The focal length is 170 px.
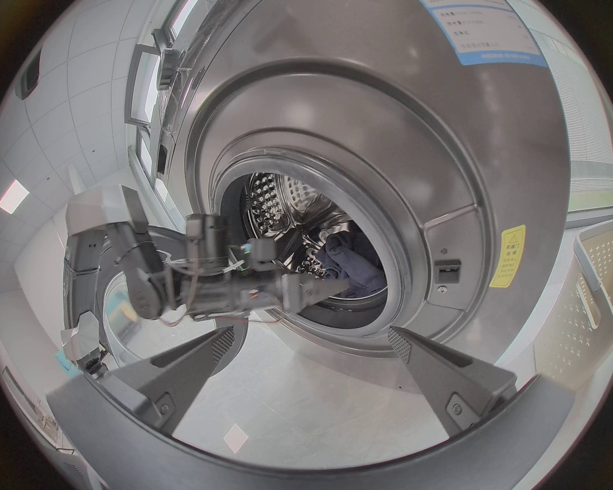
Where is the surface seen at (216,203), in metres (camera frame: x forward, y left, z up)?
(0.227, 0.136, 0.064)

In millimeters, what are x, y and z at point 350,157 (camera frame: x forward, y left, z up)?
(108, -31, 63)

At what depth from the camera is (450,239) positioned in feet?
0.319

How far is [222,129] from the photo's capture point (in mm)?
146

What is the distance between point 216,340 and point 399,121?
0.160m

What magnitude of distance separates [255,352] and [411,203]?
2.852ft

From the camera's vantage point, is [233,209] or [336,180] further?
[233,209]

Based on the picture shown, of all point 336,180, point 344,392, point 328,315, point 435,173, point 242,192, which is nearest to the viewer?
point 435,173

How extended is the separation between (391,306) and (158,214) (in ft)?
11.735

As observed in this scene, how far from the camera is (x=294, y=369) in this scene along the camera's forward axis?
1.786 feet

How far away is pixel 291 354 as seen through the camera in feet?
2.015

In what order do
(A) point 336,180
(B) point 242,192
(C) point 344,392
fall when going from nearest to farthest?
1. (A) point 336,180
2. (B) point 242,192
3. (C) point 344,392

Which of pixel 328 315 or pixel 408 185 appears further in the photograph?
pixel 328 315

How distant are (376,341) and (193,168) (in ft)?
1.323

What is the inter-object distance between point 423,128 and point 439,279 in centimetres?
11.9

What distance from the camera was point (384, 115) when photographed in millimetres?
77

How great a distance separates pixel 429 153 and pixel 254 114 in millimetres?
140

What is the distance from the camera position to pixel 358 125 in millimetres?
89

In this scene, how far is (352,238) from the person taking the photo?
36.9cm

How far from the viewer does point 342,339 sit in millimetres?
296

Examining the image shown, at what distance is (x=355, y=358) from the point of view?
0.310 m

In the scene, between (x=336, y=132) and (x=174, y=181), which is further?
(x=174, y=181)

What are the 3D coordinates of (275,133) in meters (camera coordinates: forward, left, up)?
(0.124, 0.028, 0.096)
